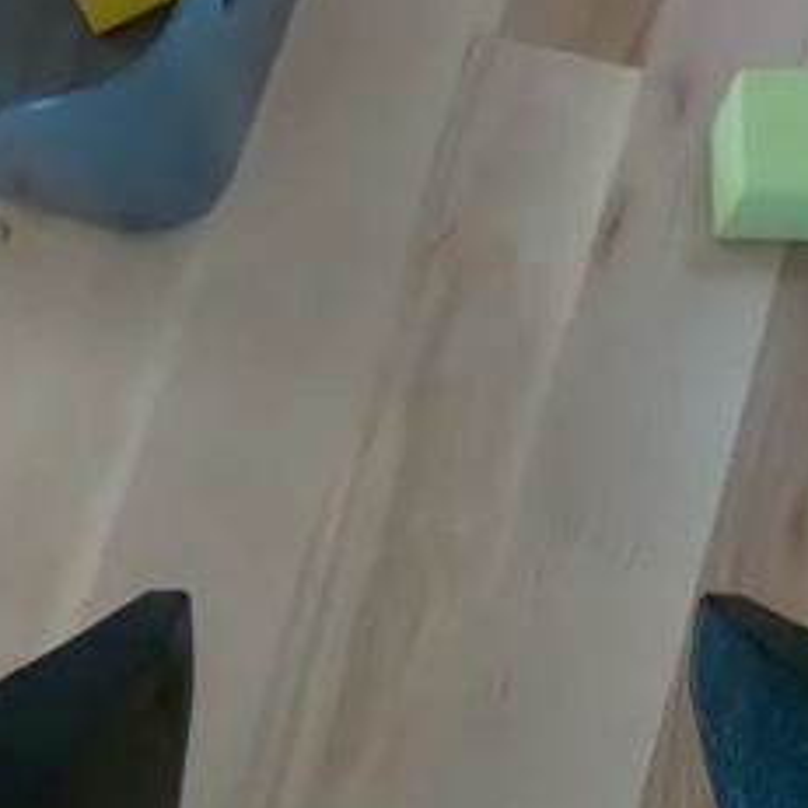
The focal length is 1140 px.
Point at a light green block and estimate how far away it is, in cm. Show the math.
Location: (806, 113)
Endpoints: (799, 71), (799, 239)
Size in the image = 239 - 71 = 168 px
True size ~ 3.7 cm
Distance from the camera = focal length * true size / size in the image = 1140 * 3.7 / 168 = 25.1 cm
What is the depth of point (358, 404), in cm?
27.5
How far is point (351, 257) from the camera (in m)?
0.283
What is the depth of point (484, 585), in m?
0.263
